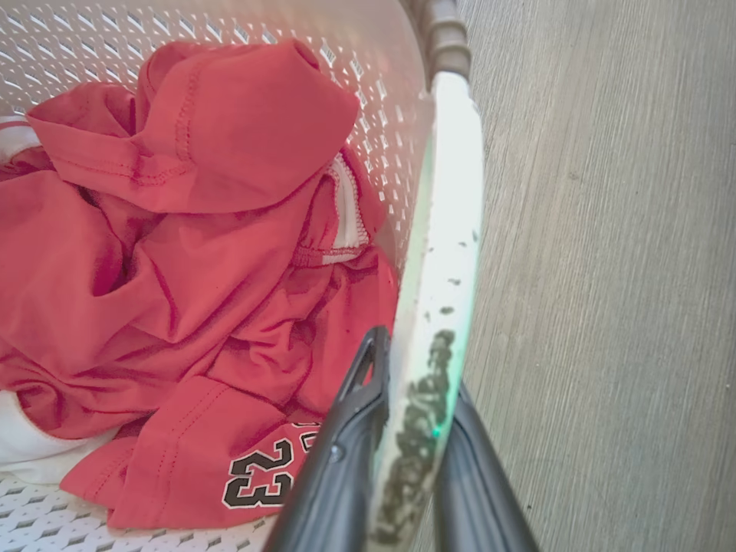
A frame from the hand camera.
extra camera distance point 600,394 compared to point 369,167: 0.03 m
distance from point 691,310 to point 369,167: 0.21 m
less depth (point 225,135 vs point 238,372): point 225,135
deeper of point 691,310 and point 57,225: point 691,310
